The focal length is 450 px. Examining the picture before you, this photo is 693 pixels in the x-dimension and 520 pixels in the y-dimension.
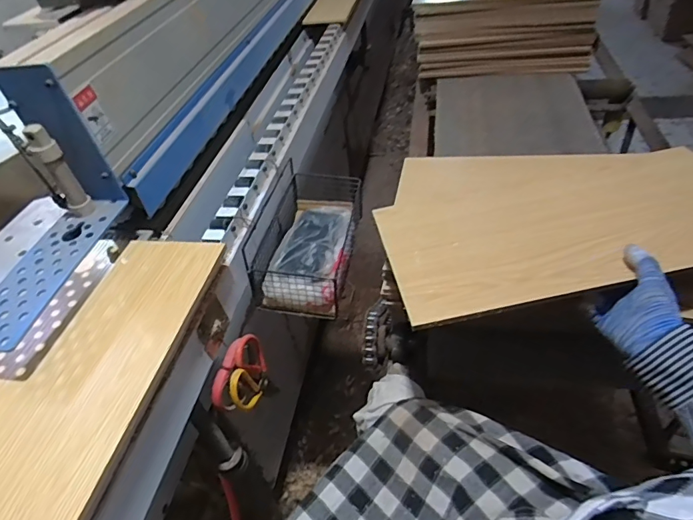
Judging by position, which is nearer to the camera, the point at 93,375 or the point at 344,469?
the point at 93,375

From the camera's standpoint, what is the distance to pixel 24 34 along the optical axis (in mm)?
697

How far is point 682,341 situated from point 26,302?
68.6 cm

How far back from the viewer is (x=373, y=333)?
30.03 inches

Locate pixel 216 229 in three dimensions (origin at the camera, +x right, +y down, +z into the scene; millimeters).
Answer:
(-183, -43, 629)

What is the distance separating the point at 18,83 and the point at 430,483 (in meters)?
0.656

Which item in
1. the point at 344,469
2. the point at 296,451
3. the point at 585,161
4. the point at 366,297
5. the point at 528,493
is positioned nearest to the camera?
the point at 528,493

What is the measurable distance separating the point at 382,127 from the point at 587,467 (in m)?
2.444

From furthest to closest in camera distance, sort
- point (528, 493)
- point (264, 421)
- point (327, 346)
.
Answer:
point (327, 346)
point (264, 421)
point (528, 493)

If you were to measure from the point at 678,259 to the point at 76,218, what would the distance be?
2.422 ft

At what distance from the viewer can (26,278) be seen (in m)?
0.499

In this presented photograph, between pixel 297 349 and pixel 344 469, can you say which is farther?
pixel 297 349

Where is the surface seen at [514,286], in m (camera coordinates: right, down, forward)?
(0.201, 0.032, 0.538)

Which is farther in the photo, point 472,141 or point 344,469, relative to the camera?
point 472,141

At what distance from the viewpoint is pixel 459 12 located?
1358 millimetres

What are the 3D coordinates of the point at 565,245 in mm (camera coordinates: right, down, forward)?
(288, -20, 589)

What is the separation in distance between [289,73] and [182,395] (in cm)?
90.4

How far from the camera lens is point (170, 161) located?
716 millimetres

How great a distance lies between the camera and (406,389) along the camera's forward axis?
0.735 metres

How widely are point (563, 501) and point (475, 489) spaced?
95 mm

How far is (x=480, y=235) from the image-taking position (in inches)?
24.52

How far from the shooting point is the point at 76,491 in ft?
1.265

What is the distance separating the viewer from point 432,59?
58.03 inches
